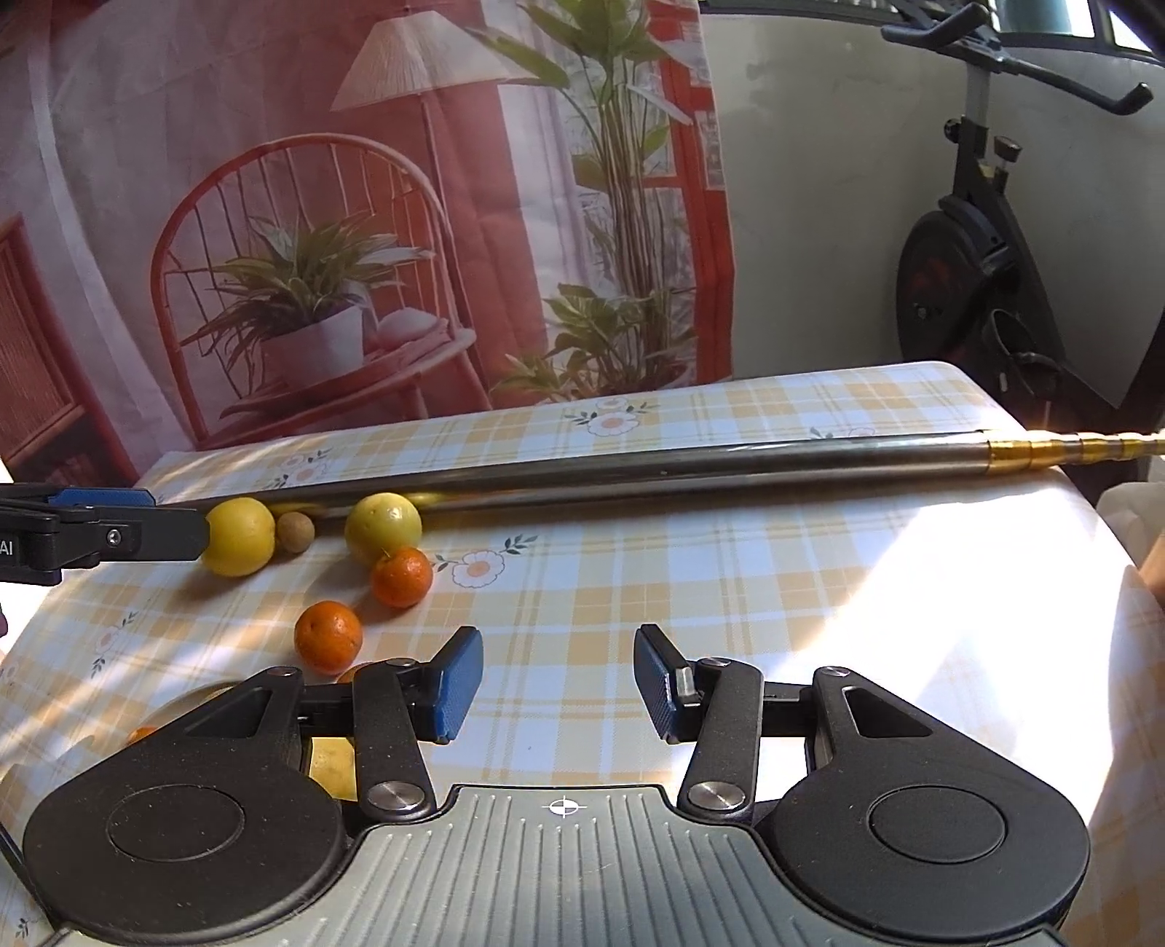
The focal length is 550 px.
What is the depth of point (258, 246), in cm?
54.1
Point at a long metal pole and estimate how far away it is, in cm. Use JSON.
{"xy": [633, 475], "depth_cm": 31.5}
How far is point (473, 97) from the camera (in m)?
0.556
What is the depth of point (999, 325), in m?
0.502
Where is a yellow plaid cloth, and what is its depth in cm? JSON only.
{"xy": [992, 603], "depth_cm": 21.2}
